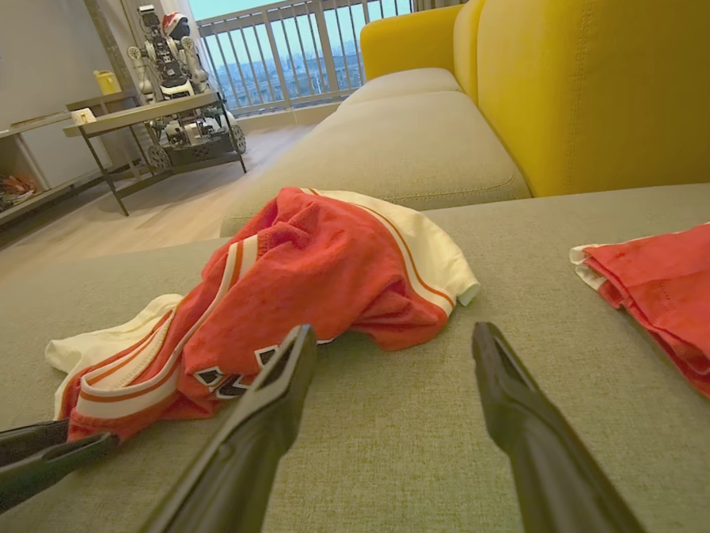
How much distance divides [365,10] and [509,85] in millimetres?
3252

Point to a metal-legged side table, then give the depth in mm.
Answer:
[149, 116], 2014 mm

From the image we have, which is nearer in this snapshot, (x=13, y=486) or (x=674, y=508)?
(x=674, y=508)

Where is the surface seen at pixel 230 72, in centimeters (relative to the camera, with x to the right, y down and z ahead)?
(-116.8, -182.9, 395.7)

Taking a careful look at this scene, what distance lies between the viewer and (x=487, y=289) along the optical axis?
0.912 feet

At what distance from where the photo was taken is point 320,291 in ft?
0.708

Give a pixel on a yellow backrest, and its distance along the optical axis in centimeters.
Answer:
[632, 80], 47.2 centimeters

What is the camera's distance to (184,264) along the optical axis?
1.470ft

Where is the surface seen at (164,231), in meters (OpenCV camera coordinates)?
(-0.835, -0.148, 1.804)

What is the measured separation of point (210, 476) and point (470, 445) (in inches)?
5.90

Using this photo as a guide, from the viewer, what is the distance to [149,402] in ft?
0.711

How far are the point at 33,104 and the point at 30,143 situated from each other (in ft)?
1.947

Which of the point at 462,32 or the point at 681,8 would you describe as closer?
the point at 681,8

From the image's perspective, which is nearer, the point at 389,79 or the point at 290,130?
the point at 389,79

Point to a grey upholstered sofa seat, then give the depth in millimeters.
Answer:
(387,460), 184 millimeters

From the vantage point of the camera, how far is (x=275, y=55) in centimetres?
381.9

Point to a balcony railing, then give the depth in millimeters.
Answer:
(292, 32), 3715 millimeters

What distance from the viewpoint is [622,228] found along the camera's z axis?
0.325 meters

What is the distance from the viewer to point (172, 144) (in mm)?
2944

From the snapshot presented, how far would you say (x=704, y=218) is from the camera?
31.9 centimetres

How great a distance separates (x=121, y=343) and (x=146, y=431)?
0.091 meters
